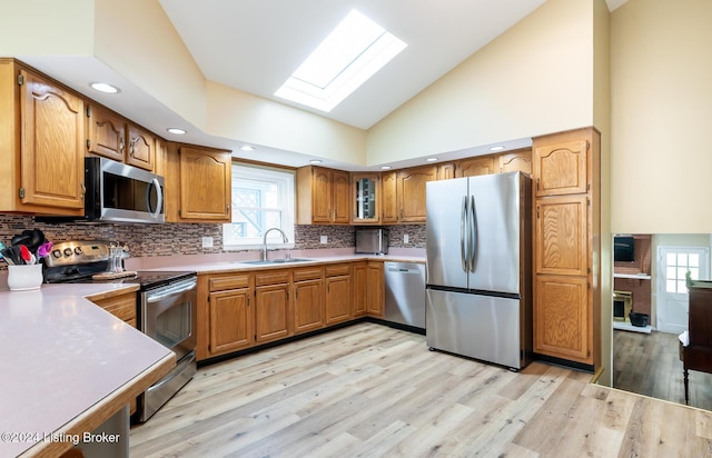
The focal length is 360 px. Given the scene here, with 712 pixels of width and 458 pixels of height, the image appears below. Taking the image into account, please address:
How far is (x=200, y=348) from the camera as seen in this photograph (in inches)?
122

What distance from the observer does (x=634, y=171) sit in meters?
3.22

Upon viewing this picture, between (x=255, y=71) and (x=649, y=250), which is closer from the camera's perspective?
(x=255, y=71)

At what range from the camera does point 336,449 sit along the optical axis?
1.96m

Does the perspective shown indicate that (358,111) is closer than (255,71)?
No

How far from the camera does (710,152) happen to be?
9.39 feet

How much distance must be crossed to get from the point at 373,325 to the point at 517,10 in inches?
140

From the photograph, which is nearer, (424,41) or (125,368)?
(125,368)

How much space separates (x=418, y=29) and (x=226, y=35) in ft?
5.14

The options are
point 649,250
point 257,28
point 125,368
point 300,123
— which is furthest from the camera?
point 649,250

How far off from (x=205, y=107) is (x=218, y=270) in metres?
1.40

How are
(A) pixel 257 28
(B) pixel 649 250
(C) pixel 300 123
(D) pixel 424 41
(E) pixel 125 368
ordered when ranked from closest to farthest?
(E) pixel 125 368
(A) pixel 257 28
(D) pixel 424 41
(C) pixel 300 123
(B) pixel 649 250

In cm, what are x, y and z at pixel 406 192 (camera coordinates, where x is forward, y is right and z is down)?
(455, 64, -46)

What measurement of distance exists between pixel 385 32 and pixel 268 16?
1.12 m

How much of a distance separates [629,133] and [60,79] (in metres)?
4.27

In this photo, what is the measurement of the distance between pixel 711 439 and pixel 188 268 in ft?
12.8

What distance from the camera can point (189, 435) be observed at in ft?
6.85

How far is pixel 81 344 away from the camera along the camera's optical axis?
38.6 inches

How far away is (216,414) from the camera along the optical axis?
7.63 feet

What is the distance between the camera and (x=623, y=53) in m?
3.28

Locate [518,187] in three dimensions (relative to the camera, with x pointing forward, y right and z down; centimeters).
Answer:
(303, 137, -35)

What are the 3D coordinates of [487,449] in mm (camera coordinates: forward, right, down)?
(1962, 717, 1201)

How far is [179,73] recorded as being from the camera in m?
2.63
